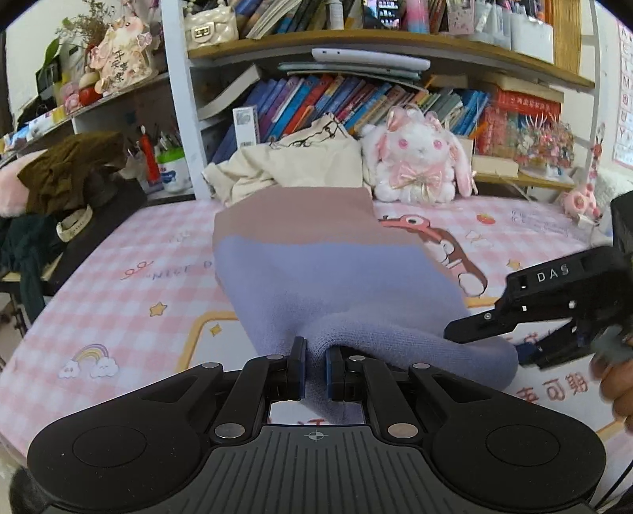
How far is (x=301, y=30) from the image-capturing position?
45.1cm

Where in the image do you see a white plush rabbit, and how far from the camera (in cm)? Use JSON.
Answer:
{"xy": [419, 162], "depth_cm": 46.4}

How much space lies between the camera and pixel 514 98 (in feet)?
1.555

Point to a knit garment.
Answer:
[328, 273]

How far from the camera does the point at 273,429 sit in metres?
0.060

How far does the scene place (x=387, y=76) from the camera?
0.469m

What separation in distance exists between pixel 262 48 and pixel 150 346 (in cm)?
58.9

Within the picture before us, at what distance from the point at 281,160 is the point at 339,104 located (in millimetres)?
178

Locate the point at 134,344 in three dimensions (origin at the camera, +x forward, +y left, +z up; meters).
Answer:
(0.286, 0.211, -0.083)

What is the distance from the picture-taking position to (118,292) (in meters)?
0.364

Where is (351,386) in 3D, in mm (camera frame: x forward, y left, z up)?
(94, -11, -38)

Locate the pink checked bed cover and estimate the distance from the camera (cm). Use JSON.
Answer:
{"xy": [131, 253], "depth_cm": 45.0}

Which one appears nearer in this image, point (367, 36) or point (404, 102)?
point (367, 36)

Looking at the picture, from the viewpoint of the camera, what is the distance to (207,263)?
40.3 cm

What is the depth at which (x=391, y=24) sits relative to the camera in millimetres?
404

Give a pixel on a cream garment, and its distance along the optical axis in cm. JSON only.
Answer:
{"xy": [293, 166], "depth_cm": 53.2}

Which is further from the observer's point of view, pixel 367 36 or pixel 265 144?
pixel 265 144

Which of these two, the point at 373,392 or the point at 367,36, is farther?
the point at 367,36

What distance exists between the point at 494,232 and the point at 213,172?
0.520 m

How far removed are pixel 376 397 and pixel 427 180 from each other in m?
0.486

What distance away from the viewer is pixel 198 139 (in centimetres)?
52.5
